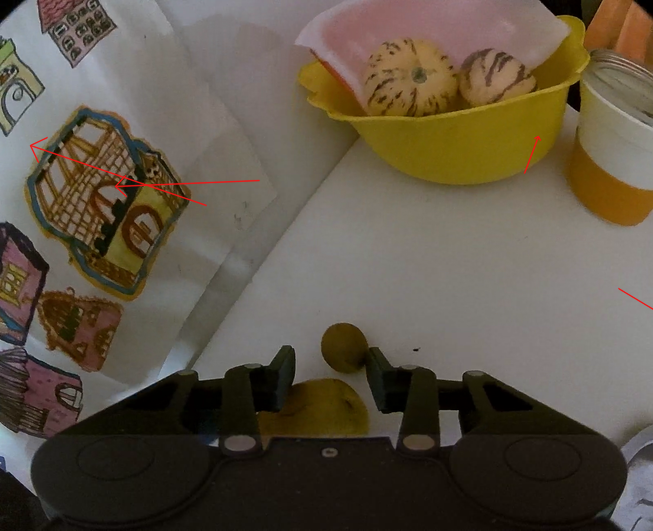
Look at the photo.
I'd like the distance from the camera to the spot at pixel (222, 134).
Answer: 7.2 inches.
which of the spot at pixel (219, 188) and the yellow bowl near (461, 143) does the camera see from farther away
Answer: The spot at pixel (219, 188).
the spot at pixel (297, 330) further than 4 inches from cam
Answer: Yes.
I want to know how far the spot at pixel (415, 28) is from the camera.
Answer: 5.1 inches.
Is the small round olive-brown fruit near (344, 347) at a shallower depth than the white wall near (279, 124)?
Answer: Yes.
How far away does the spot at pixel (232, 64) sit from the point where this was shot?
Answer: 6.5 inches.
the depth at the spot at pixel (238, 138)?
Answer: 7.6 inches.
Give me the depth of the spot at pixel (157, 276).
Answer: 6.9 inches.
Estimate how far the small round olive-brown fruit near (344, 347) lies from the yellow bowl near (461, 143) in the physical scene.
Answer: 5.1 inches.
